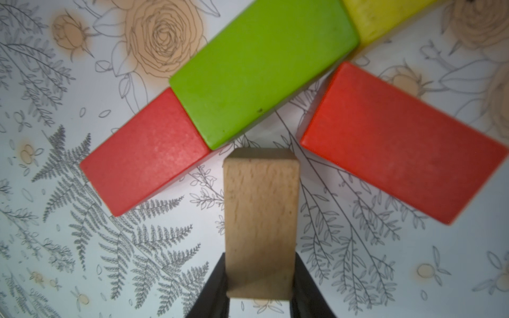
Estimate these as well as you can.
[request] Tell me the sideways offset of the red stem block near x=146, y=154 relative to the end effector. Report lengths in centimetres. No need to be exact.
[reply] About 4 cm left, I think.
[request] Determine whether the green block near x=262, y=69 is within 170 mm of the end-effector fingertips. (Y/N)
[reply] Y
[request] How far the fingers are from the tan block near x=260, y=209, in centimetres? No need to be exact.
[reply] Estimated at 4 cm.
